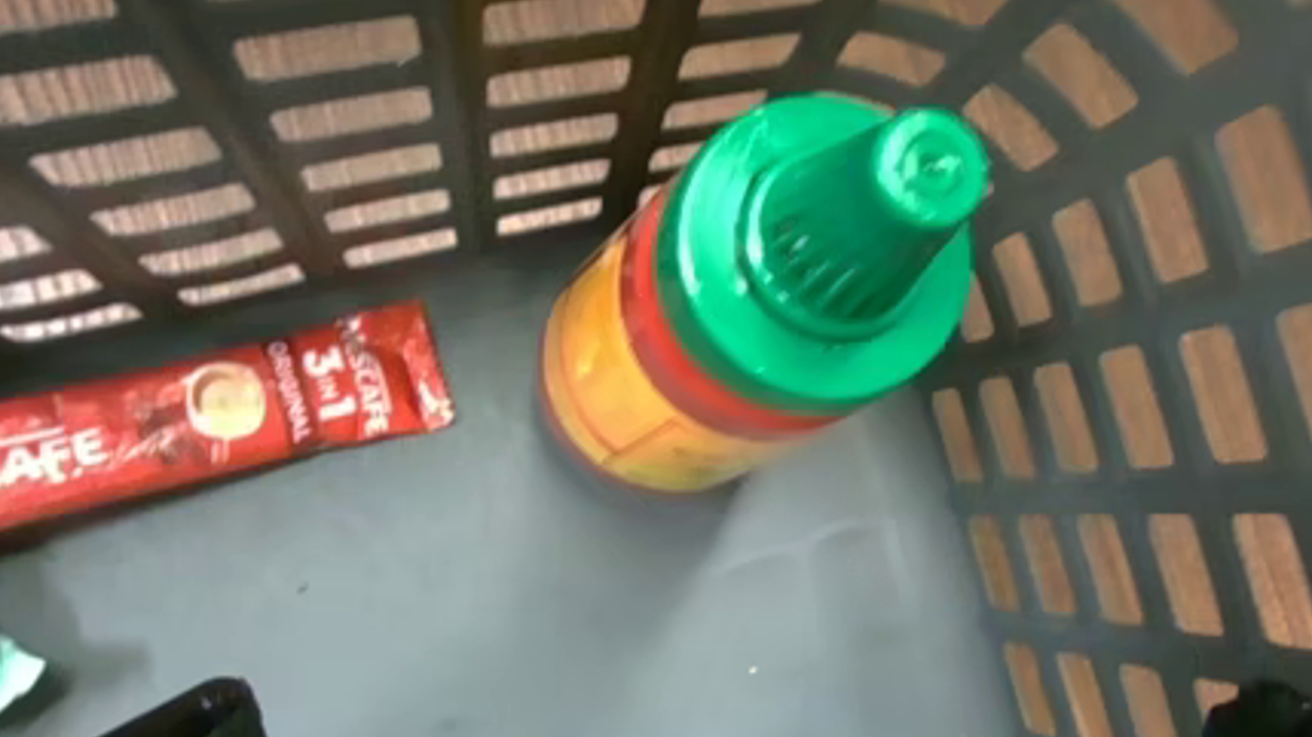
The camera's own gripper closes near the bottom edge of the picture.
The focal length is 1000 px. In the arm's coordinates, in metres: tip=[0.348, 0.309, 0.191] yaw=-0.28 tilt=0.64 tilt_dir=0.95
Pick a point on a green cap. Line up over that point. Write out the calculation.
Green cap: pixel (827, 194)
Going straight down, the gripper lands at: (587, 595)
Offset right in the picture ≈ 0.009 m
Offset up in the picture ≈ 0.056 m
Picture right, in the arm's axes = (cos(yaw), sin(yaw)) = (cos(-0.28), sin(-0.28)) = (0.961, -0.276)
Picture up, in the arm's axes = (-sin(yaw), cos(yaw)) = (0.276, 0.961)
Move = offset right * picture right + offset up * picture up = 0.009 * (0.961, -0.276) + 0.056 * (0.276, 0.961) = (0.024, 0.051) m
Target = tip + move = (0.348, 0.309) + (0.024, 0.051) = (0.372, 0.360) m
Length of the move = sqrt(0.024^2 + 0.051^2) = 0.056 m
Lined up before moving (within 0.02 m)? 0.056 >= 0.02, so no
